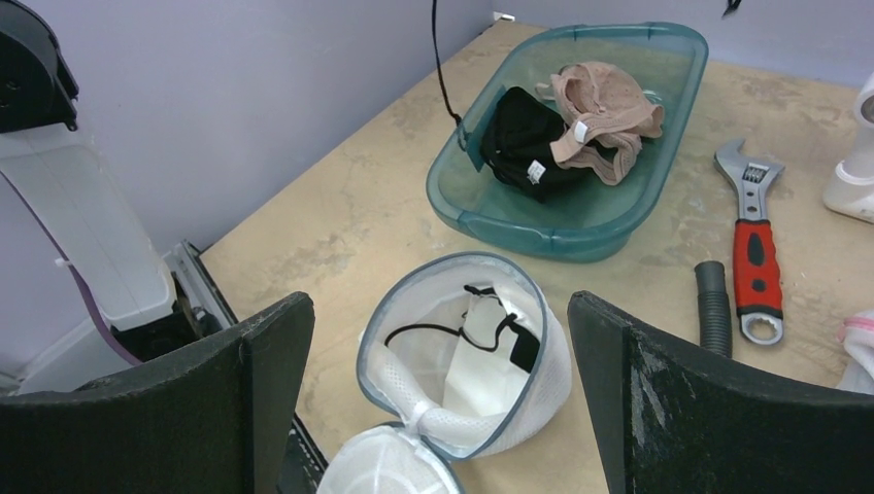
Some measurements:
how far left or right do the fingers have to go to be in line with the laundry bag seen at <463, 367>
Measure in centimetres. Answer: right: 1.9 centimetres
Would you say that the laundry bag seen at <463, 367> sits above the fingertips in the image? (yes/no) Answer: no
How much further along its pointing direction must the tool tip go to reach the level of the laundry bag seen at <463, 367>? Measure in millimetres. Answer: 104 millimetres
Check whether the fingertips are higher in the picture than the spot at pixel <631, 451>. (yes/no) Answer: yes
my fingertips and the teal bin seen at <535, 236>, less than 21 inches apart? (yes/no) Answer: yes
